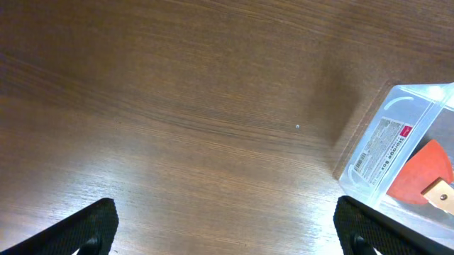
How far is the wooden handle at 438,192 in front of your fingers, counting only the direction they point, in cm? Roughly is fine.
18 centimetres
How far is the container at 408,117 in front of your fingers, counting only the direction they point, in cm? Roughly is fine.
16 centimetres
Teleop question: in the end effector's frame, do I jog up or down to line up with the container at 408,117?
Down
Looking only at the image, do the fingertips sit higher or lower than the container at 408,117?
Lower
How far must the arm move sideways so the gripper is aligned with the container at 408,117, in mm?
Right 203 millimetres
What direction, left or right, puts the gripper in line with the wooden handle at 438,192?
Right
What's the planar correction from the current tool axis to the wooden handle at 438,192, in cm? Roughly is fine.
Right 30 centimetres, down 15 centimetres
